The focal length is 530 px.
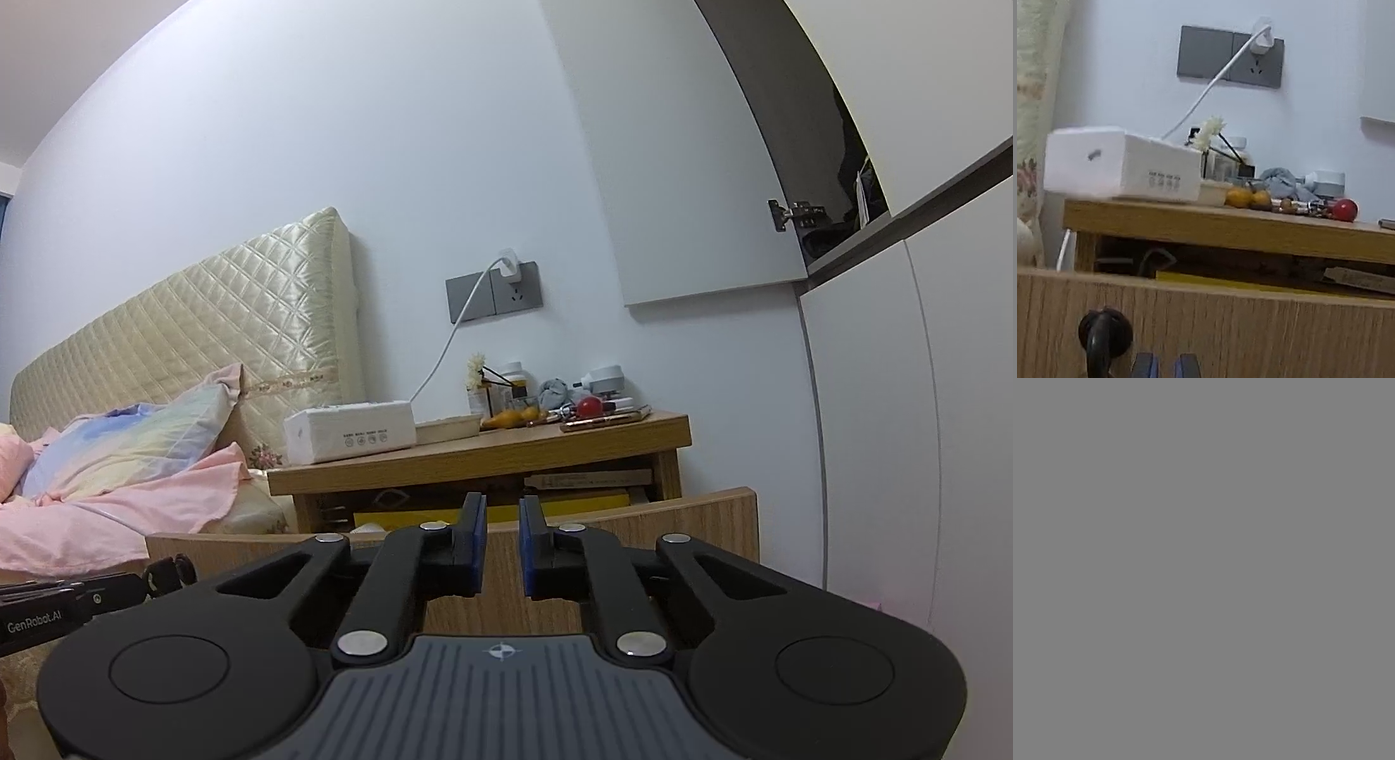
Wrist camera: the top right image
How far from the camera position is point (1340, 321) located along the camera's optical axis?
0.226 m

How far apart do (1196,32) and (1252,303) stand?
68.8cm

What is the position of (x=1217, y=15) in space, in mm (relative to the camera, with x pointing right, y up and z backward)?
(22, 288, -843)

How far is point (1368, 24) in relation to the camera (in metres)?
0.852

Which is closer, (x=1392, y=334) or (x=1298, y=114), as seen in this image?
(x=1392, y=334)

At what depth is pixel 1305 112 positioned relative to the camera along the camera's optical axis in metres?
0.858

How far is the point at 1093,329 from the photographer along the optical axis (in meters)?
0.206

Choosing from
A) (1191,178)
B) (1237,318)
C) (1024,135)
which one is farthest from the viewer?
(1024,135)

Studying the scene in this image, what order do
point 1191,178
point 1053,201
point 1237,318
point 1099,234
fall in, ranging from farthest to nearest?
point 1053,201 → point 1191,178 → point 1099,234 → point 1237,318

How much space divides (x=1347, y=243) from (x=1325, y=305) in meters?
0.185

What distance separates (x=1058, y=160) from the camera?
448 mm

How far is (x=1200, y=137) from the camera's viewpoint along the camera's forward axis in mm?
758

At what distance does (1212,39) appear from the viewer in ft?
2.756

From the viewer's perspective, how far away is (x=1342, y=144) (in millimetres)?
865

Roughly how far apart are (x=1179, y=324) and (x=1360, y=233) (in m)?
0.226

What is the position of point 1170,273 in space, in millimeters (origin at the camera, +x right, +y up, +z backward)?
(-28, -67, -419)

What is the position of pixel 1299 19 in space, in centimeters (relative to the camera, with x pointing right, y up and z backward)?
(16.0, 28.9, -85.7)

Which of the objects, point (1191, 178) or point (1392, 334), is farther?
point (1191, 178)

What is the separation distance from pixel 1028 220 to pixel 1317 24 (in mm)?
564

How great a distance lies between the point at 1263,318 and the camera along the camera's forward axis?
0.222 metres

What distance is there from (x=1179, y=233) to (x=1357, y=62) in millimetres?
611

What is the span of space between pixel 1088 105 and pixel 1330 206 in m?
0.406
